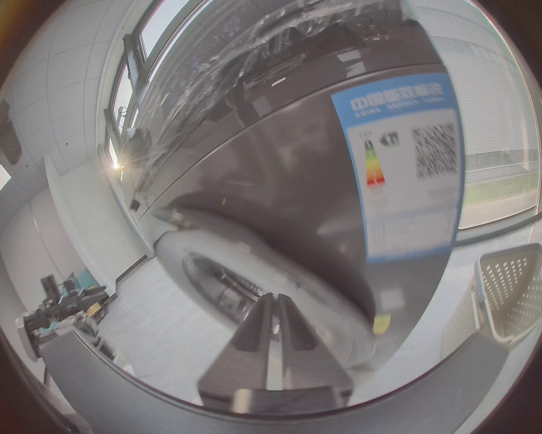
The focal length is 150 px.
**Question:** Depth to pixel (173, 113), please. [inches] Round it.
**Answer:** 3in

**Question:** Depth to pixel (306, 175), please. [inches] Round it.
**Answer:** 3in

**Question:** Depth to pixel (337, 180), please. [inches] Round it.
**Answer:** 3in

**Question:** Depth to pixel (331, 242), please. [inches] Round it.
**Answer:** 4in

